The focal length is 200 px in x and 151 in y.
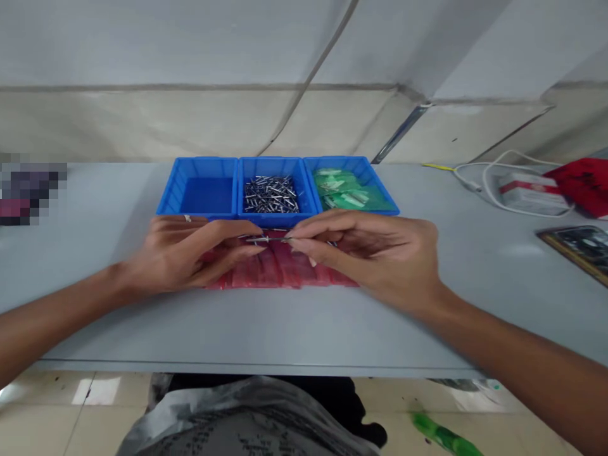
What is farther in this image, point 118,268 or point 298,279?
point 298,279

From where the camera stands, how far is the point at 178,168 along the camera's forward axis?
0.26 m

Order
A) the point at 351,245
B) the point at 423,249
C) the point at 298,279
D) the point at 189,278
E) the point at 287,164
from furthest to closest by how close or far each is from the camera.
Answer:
the point at 287,164 → the point at 298,279 → the point at 351,245 → the point at 423,249 → the point at 189,278

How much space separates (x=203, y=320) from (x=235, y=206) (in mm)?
170

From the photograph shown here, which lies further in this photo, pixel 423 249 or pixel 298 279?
pixel 298 279

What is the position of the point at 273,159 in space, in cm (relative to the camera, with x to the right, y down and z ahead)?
(-4.7, -14.3, 31.1)

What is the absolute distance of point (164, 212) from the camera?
21.1 cm

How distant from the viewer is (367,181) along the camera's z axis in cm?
33.3

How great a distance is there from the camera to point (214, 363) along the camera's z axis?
0.19 meters

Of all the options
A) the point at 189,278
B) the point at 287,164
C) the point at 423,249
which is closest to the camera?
the point at 189,278

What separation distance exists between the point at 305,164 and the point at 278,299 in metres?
0.25

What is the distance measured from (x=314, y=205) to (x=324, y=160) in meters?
0.13

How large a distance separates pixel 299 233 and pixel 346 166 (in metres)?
0.25

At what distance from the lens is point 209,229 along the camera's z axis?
0.12 m

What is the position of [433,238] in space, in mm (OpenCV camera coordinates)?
(82, 10, 164)

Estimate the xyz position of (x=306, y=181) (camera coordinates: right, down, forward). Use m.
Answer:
(0.002, -0.086, 0.291)

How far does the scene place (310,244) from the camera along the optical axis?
0.16 meters

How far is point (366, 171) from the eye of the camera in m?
0.34

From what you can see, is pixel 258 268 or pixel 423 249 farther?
pixel 258 268

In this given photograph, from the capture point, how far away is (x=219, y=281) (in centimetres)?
20.2

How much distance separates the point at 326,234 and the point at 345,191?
121 mm

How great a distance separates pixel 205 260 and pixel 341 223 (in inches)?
4.49

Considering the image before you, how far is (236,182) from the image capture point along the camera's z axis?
0.856 ft
